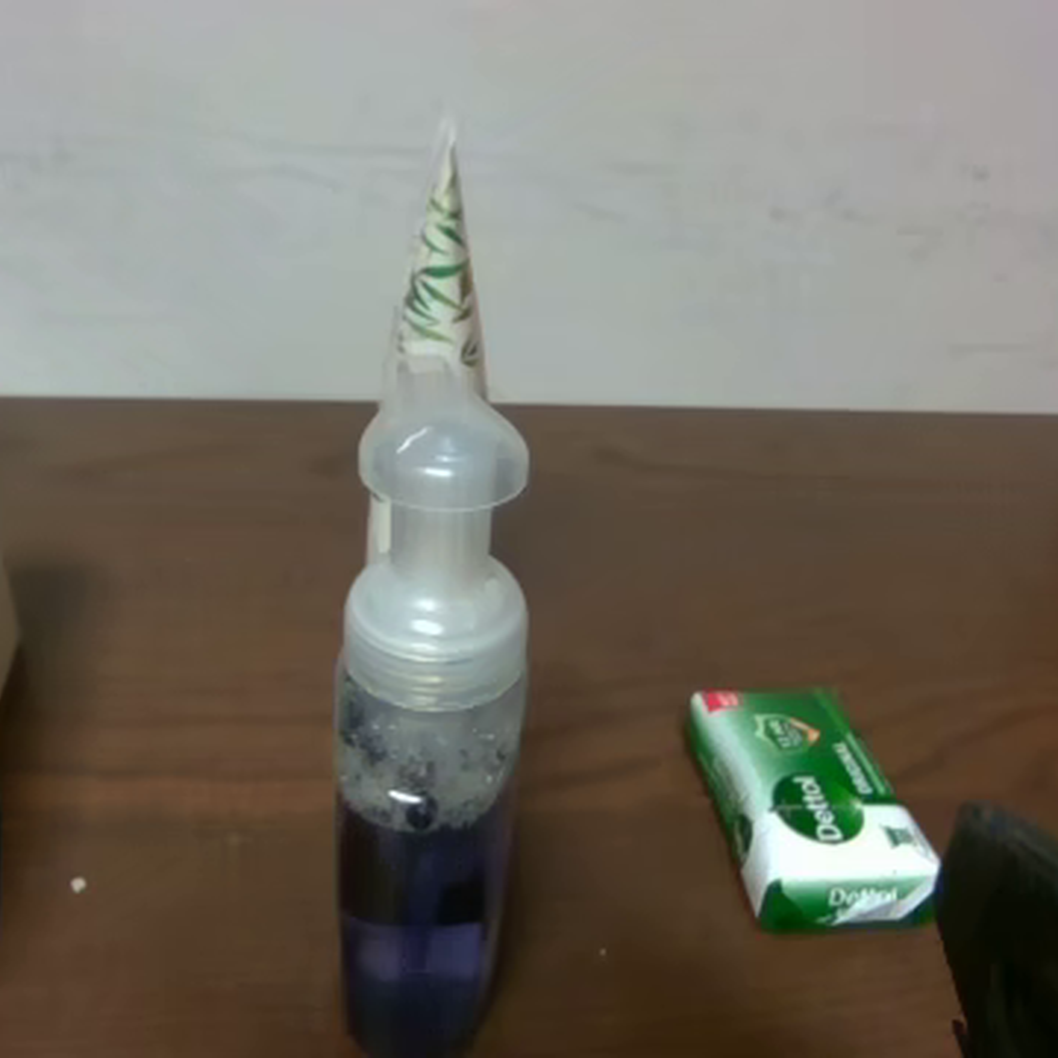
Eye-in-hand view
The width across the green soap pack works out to 54 mm.
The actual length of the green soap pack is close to 84 mm.
